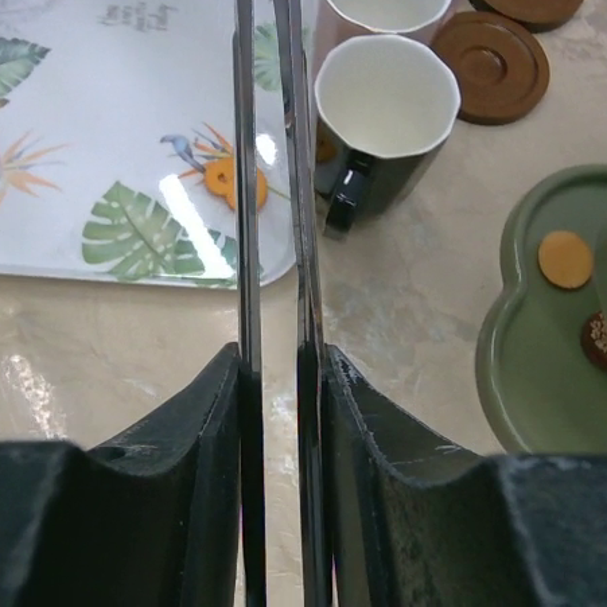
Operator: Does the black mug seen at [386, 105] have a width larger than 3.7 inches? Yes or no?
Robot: No.
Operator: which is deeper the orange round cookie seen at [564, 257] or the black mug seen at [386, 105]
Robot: The orange round cookie.
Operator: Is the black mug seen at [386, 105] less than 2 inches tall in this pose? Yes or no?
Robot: No.
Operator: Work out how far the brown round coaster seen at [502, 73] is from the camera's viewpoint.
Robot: 17.3 inches.
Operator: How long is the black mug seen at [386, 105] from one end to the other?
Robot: 4.1 inches.
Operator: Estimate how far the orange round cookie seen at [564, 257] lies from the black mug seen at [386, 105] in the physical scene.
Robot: 7.1 inches.
